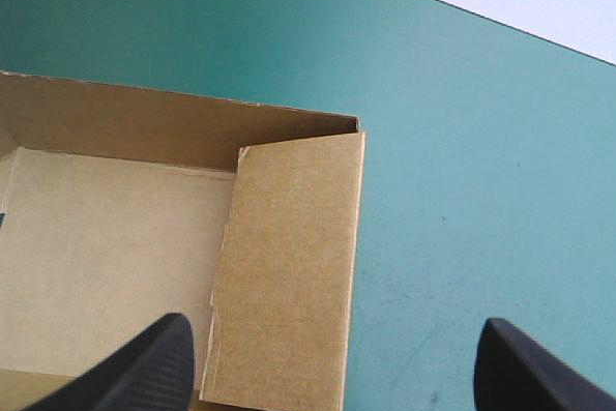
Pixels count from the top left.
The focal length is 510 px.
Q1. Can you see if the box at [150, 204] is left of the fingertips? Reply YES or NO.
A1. YES.

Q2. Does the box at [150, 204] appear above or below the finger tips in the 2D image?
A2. Above.

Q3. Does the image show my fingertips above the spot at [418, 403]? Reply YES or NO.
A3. YES.

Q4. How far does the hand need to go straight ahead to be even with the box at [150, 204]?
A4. 0.286 m.

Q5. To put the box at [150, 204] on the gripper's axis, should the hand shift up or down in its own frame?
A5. Down.

